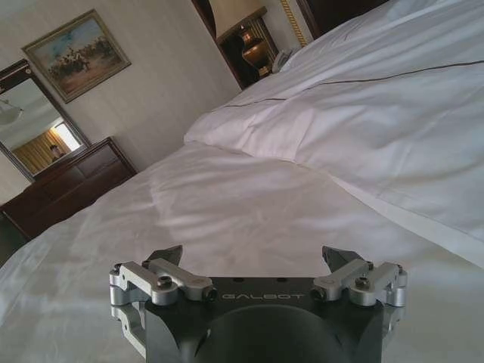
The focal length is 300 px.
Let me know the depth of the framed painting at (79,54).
304.6 cm
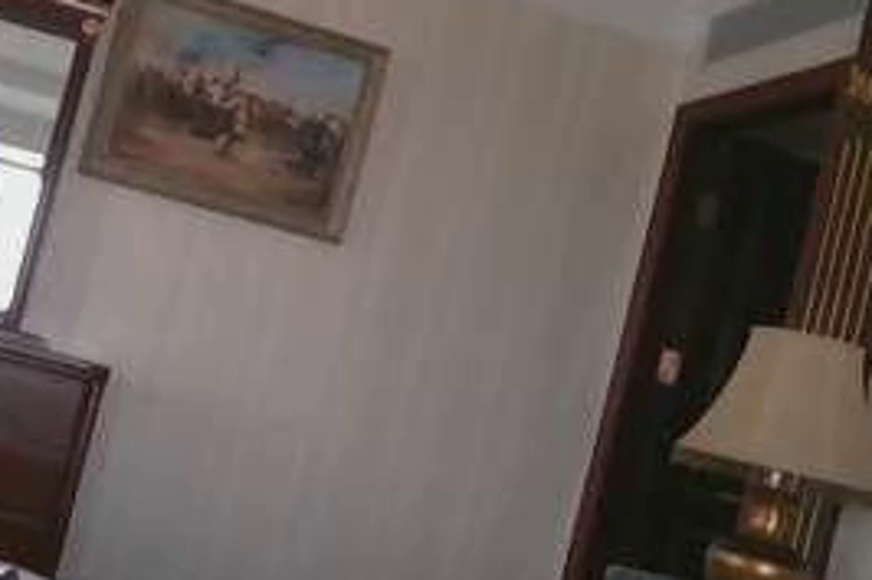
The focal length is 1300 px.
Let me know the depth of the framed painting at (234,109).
382.9 cm
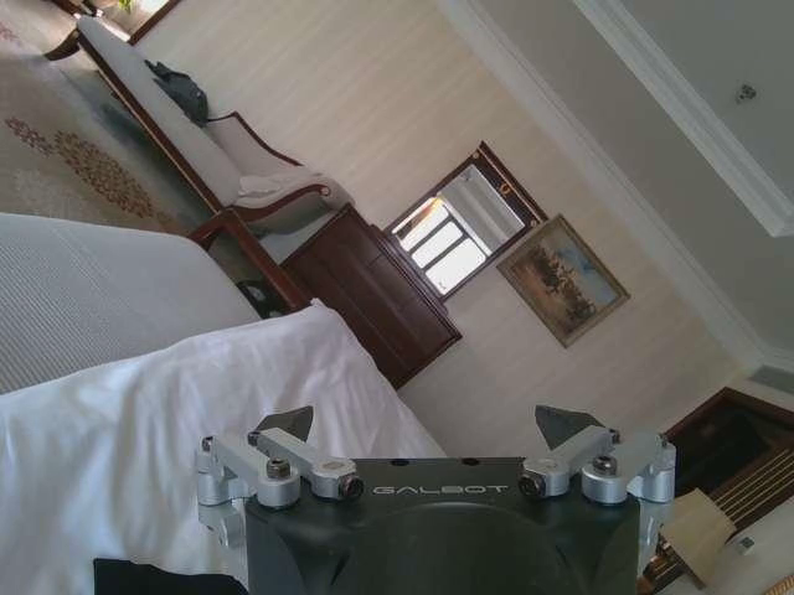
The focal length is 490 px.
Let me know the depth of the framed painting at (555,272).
364.9 cm
